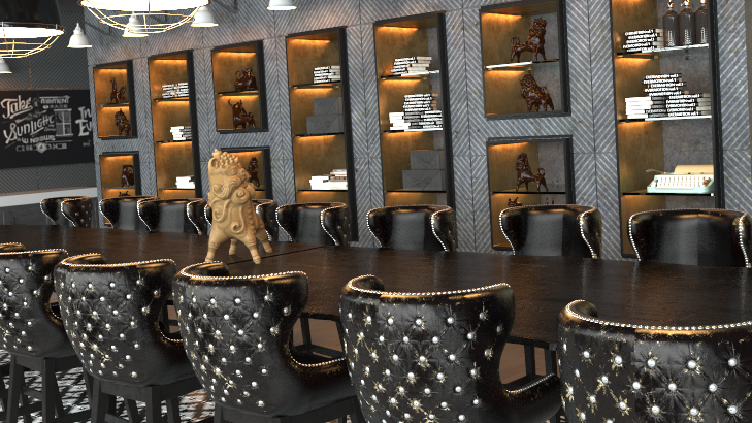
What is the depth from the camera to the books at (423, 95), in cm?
747.4
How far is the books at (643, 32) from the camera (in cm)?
617.1
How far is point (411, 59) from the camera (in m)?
7.52
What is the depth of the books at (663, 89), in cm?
607.5
